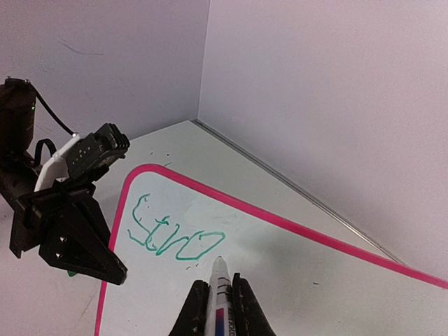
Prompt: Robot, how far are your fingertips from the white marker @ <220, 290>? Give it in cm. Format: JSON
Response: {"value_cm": 1.6}

